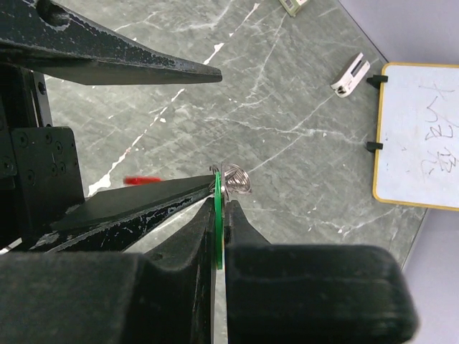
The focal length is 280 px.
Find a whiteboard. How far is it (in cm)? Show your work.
Location: (417, 163)
Edges: (415, 205), (421, 64)
Apparent size = sqrt((421 - 415)^2 + (205 - 64)^2) = 141 px
True size ≈ 29.5 cm
Depth = focal length * true size / apparent size = 280 * 29.5 / 141 = 58.6 cm
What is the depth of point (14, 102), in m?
0.12
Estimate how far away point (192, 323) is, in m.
0.06
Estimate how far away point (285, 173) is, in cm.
51.7
